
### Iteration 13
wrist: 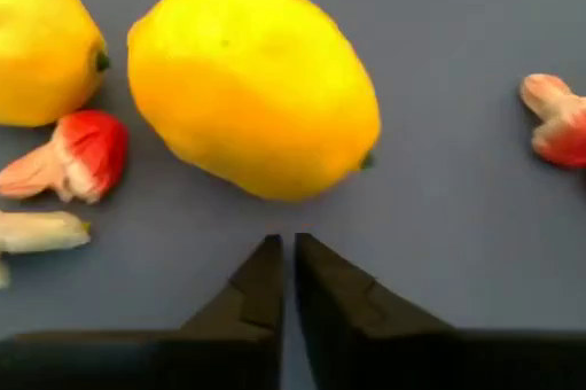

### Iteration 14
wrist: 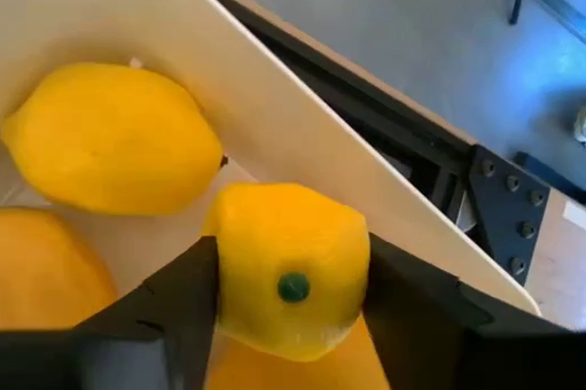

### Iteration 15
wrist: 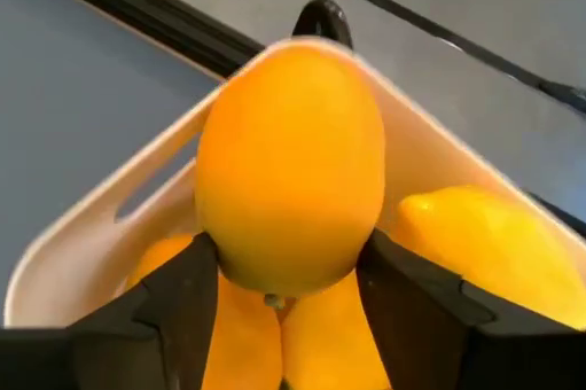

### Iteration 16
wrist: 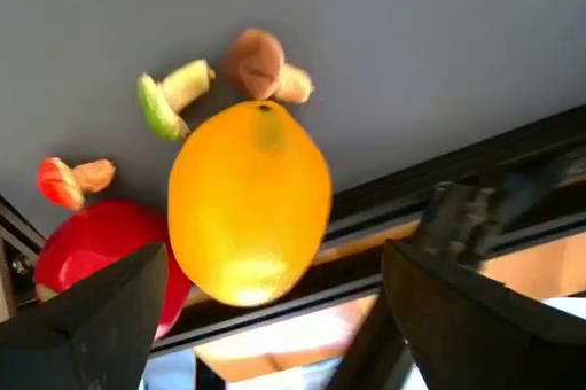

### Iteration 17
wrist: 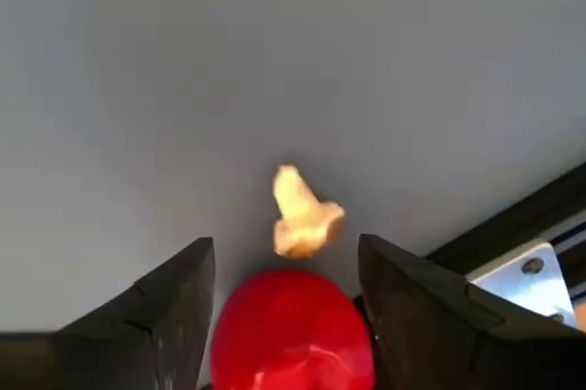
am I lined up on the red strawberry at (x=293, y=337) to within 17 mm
no
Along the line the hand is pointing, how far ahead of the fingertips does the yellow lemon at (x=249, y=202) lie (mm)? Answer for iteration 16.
7 mm
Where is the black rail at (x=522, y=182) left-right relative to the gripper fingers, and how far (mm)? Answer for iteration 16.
right: 102 mm
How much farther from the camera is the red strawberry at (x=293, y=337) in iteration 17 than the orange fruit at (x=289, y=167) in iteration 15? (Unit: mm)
38 mm
